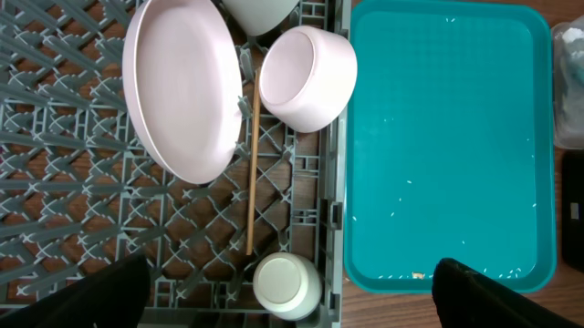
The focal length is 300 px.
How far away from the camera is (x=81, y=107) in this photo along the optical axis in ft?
1.199

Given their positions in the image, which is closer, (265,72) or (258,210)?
(265,72)

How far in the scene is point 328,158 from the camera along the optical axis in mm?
354

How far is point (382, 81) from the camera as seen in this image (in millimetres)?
421

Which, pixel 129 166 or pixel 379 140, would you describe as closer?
pixel 129 166

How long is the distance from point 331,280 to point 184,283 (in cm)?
18.5

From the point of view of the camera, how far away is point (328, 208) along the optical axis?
355 mm

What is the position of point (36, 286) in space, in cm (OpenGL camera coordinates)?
(-26.4, -12.5, -30.2)

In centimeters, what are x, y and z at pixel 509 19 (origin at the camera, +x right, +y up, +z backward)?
(32.5, 21.9, -44.1)

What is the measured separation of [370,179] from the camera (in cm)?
41.2

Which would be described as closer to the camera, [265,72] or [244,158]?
[265,72]

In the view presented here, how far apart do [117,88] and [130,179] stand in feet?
0.392

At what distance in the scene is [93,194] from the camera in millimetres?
356

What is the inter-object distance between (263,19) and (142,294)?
302mm

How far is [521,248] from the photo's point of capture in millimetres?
424

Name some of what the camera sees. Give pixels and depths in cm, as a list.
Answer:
- pinkish plate (178, 87): 28.6 cm
- wooden chopstick (253, 173): 37.4 cm
- pink-white bowl (307, 77): 28.9 cm
- white cup (287, 284): 29.5 cm

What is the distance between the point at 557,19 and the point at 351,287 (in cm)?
51.0

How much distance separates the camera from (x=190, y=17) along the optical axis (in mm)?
290
